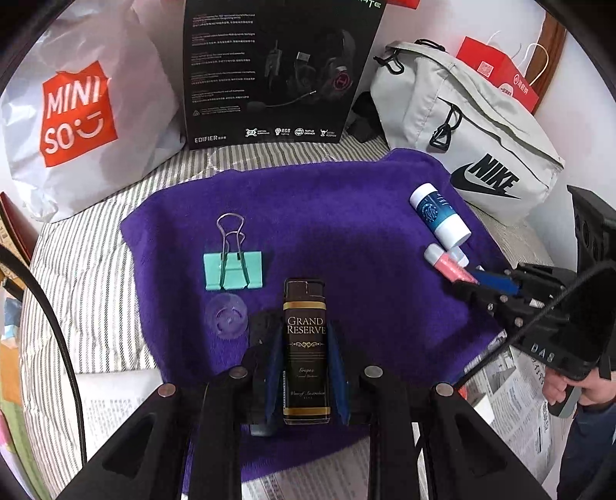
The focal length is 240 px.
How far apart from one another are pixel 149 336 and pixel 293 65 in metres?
0.283

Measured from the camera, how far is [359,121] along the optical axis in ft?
1.058

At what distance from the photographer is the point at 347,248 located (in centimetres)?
20.4

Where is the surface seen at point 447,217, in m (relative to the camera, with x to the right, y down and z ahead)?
(0.149, -0.052, 0.211)

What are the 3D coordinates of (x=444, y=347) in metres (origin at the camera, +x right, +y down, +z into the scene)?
(0.120, 0.069, 0.168)

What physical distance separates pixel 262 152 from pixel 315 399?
0.272 meters

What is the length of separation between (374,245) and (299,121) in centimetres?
18.9

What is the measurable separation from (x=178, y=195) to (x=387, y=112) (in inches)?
11.91

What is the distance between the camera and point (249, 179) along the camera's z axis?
0.187 meters

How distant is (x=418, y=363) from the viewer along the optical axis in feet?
0.523

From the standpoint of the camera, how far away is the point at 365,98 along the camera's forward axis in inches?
12.48

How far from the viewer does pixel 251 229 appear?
0.643ft

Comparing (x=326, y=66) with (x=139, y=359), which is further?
(x=326, y=66)

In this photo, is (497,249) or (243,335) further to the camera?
(497,249)

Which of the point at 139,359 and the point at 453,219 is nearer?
the point at 139,359

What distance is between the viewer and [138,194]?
204 millimetres

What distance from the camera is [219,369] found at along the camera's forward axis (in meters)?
0.136

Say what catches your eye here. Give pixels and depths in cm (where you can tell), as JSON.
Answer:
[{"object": "black headset box", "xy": [277, 69], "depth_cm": 19.0}, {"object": "grey bag", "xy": [473, 130], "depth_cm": 21.3}, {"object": "white plastic bag", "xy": [78, 115]}, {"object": "dark lighter", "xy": [307, 352], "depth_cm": 11.2}]
